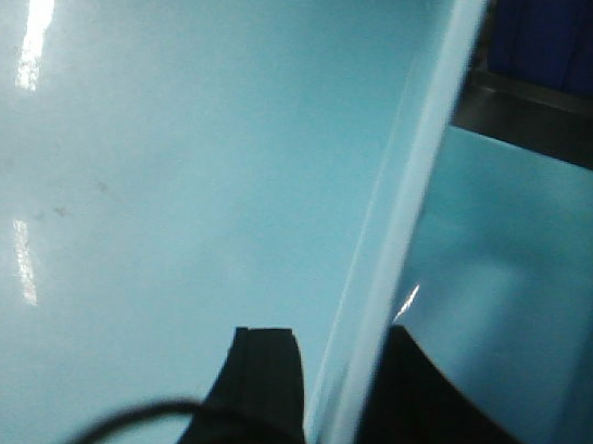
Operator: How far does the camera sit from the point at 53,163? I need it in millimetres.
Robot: 189 millimetres.
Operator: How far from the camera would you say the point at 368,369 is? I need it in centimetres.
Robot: I'd say 8.7 centimetres.
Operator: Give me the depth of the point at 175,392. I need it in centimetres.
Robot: It's about 18.9 centimetres away.
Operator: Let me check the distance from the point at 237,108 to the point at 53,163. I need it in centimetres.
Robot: They're about 6.7 centimetres apart.
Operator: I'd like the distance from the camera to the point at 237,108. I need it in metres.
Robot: 0.180 metres from the camera.
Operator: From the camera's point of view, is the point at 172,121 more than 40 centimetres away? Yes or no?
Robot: no
